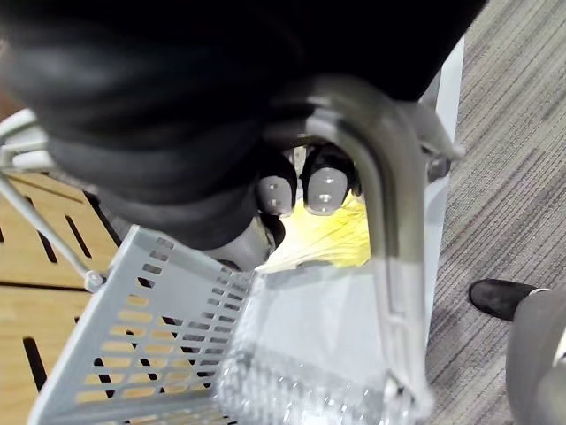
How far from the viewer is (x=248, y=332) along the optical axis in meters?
0.349

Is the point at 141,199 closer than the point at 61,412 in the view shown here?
Yes

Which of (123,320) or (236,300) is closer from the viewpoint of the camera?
(123,320)

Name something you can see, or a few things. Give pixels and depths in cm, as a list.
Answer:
- pale grey perforated plastic basket [151,355]: 27.4 cm

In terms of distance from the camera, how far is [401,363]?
0.084 metres

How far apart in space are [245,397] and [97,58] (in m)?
0.376

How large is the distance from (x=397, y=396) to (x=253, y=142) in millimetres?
117

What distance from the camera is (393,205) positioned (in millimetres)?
61

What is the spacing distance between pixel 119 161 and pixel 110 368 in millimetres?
270

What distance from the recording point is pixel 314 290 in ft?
1.087

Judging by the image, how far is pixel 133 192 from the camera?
0.061 m

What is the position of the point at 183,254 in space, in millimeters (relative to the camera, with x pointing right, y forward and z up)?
(-97, 279, -33)

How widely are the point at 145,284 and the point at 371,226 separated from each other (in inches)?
10.28

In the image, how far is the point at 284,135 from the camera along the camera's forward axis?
0.064 metres

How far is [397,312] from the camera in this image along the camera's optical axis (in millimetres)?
75

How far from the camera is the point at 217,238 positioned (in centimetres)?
7.9

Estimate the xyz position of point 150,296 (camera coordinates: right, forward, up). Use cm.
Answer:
(-12.3, 26.3, -7.2)

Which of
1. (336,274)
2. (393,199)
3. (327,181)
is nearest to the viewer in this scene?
(393,199)
